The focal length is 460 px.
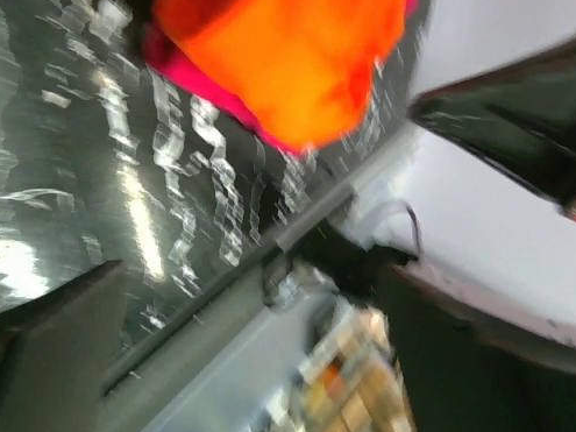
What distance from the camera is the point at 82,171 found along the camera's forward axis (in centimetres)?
27.3

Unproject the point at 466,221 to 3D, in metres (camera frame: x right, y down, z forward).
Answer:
(0.323, 0.011, 0.847)

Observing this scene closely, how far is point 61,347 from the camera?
9.6 centimetres

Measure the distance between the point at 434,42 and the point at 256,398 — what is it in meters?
0.669

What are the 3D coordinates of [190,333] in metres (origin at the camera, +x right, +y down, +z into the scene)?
(-0.107, 0.128, 0.487)

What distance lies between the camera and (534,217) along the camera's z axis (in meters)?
0.756

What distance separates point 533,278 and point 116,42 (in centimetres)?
80.1

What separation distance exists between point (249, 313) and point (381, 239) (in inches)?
17.58

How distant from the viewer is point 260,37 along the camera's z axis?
0.796ft

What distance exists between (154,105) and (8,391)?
0.806 ft

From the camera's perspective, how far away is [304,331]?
842mm

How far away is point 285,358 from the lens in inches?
32.74

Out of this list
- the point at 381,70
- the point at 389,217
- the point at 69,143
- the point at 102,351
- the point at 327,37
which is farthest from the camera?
the point at 389,217

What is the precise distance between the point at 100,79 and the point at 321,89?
0.483 feet

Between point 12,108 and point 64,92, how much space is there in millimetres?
29

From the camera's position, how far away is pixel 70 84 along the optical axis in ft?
0.783

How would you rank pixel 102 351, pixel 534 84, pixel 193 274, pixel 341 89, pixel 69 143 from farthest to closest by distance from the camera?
pixel 193 274, pixel 341 89, pixel 69 143, pixel 534 84, pixel 102 351

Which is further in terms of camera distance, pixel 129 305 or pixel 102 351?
pixel 129 305

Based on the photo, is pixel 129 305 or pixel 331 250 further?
pixel 331 250

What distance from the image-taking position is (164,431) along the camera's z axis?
0.560 meters

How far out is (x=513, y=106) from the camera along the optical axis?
0.679ft

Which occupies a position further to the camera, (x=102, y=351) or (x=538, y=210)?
(x=538, y=210)

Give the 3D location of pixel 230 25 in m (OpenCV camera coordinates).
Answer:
(-0.029, -0.096, 0.227)
